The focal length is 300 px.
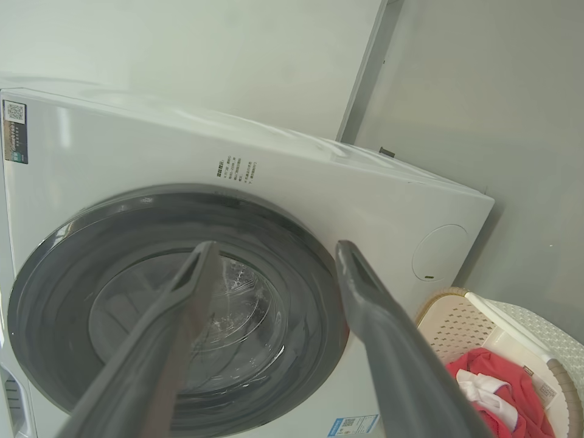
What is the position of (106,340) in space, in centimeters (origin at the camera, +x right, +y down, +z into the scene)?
(-27.8, 18.1, 42.6)

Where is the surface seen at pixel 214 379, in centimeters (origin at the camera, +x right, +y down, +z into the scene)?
(-14.6, 30.1, 53.7)

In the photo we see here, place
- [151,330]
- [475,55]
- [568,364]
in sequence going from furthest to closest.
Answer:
[475,55], [568,364], [151,330]

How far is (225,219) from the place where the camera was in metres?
0.383

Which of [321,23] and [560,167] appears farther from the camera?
[321,23]

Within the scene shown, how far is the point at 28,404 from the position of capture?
0.459m

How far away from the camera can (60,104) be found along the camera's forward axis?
1.048 feet

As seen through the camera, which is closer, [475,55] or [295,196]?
[295,196]

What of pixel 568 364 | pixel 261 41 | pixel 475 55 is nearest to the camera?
pixel 568 364

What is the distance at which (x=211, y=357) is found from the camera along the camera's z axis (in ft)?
1.757

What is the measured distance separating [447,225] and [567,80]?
0.269 m

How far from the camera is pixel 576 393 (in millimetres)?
248

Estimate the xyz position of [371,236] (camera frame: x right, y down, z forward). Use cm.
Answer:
(12.2, 2.7, 45.9)

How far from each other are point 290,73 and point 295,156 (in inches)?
24.62

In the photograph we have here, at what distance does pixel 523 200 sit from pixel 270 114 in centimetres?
69.9

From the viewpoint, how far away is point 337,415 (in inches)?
23.79

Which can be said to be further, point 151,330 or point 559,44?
point 559,44

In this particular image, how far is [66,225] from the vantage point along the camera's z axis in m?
0.354

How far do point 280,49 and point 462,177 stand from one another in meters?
0.611

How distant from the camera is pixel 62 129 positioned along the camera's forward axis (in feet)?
1.070

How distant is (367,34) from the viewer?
0.917m

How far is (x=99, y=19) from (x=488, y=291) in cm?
107.7

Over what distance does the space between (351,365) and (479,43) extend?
69.3 centimetres
